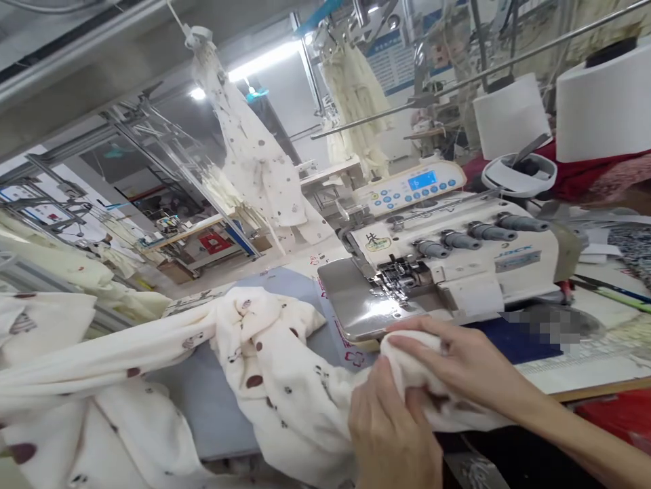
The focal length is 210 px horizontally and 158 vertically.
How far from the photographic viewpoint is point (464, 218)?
1.032 ft

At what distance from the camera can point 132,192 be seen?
21.384ft

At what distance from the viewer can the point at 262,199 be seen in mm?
1080

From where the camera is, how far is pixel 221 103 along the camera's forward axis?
80.4 centimetres

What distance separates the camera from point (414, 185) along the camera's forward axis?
0.356m

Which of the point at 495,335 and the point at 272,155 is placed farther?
the point at 272,155

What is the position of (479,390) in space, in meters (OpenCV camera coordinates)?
(0.124, 0.160, 0.203)

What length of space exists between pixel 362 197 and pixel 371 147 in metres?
1.364

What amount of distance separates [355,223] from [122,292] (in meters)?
0.855

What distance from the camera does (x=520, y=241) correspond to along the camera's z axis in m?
0.334

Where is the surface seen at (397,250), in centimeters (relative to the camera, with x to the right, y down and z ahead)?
(9.2, 1.2, 31.0)

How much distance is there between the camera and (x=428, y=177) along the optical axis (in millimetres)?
355

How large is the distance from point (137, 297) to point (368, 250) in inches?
34.83

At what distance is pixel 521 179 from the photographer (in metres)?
0.333

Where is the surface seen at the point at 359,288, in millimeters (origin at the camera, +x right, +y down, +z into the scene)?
(54, 103, 389)

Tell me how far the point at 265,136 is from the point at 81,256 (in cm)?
91.4

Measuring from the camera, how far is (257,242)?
100.34 inches

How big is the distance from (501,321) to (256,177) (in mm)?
998

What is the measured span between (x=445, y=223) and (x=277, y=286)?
50.7cm
